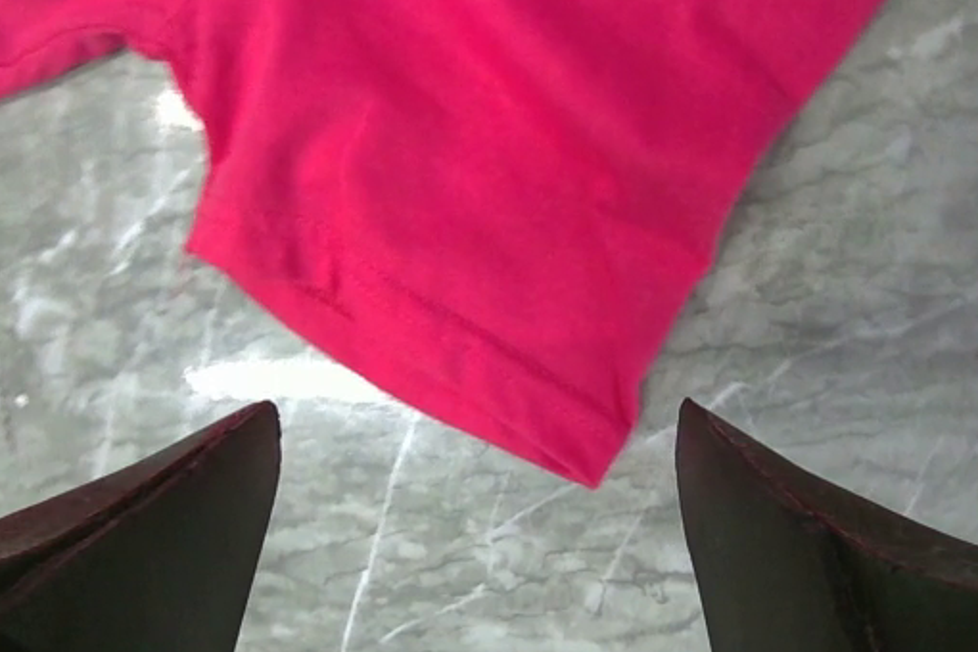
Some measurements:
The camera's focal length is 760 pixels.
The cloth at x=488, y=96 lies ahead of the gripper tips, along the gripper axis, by 10.1 centimeters.
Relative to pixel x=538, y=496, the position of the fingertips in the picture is higher.
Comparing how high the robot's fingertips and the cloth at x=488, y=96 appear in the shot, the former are lower.
